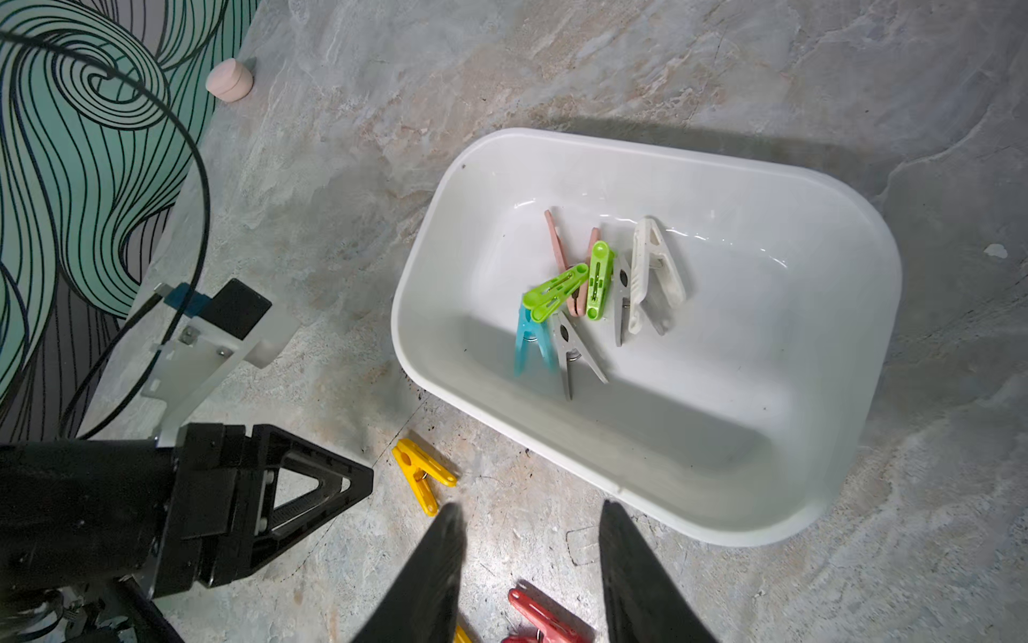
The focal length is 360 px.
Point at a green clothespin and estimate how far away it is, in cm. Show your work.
Location: (544, 298)
Edges: (529, 310), (588, 274)
Size in pixels = sqrt((588 - 529)**2 + (310 - 274)**2) = 69 px
Real size ~ 4.5 cm
Depth = focal length * real size / size in pixels = 360 * 4.5 / 69 = 23.5 cm
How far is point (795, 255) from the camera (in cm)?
20.2
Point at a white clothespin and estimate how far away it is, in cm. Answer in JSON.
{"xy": [651, 255], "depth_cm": 24.3}
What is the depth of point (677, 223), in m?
0.24
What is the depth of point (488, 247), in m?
0.29
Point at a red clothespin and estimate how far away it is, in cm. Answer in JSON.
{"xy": [537, 617], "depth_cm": 21.8}
